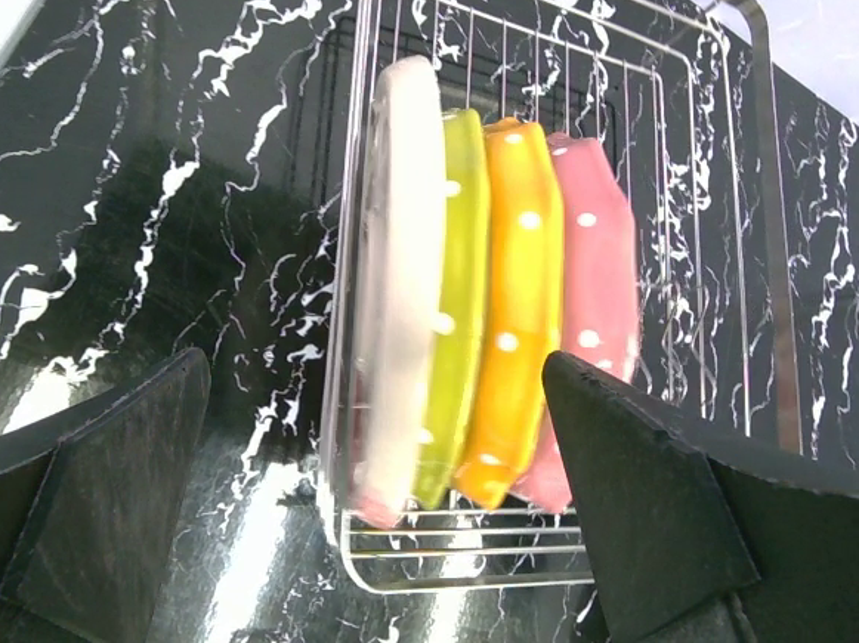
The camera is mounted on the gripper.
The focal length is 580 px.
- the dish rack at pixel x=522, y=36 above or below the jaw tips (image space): above
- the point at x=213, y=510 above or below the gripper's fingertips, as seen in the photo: below
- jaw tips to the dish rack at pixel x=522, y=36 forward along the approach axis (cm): 39.6
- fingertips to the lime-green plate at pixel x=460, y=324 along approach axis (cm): 3.8
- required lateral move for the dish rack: right
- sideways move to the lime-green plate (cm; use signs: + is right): 2.6
